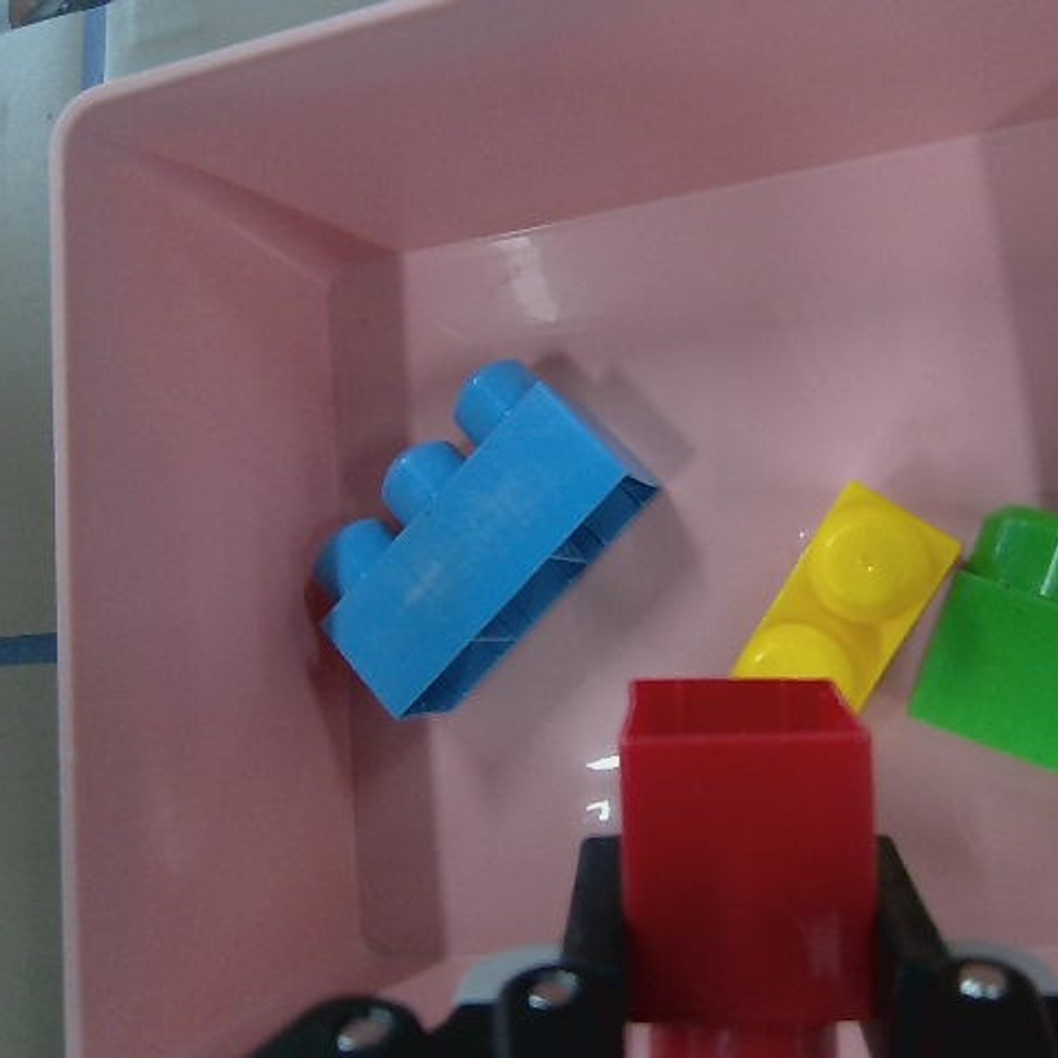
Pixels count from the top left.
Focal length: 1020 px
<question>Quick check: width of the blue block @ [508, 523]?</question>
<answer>5.9 cm</answer>
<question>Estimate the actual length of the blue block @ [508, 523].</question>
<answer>9.4 cm</answer>
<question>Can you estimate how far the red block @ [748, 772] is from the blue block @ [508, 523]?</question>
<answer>15.0 cm</answer>
